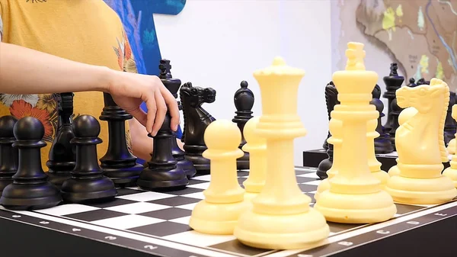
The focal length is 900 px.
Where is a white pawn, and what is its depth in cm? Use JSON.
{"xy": [221, 182], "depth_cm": 90.6}
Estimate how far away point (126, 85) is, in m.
1.114
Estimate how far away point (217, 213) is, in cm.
88.5
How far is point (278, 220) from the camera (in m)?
0.837
